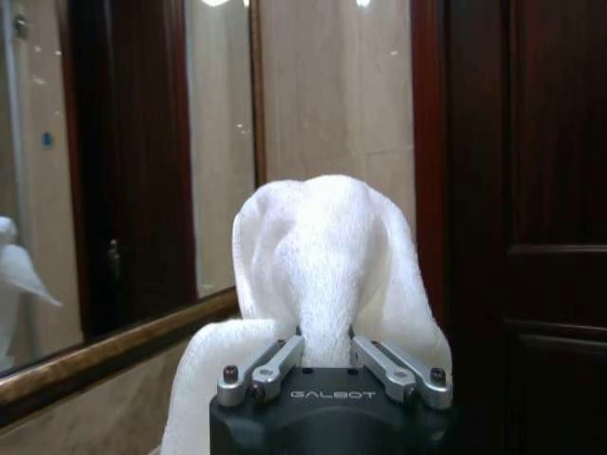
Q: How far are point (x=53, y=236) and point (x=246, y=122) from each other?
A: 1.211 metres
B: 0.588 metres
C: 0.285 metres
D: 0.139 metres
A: A
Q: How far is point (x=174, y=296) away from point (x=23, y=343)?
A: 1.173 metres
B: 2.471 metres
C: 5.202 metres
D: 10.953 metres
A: A
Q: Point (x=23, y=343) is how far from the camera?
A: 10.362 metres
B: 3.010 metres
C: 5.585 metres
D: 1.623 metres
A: D
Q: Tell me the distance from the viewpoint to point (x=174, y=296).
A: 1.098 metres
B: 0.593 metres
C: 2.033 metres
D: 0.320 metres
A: A
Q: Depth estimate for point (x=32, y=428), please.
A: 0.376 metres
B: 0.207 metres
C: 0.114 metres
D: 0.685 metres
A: A
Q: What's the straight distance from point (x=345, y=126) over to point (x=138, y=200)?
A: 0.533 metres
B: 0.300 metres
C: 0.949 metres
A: C
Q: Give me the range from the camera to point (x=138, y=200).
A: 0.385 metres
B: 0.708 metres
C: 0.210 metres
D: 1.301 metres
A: D
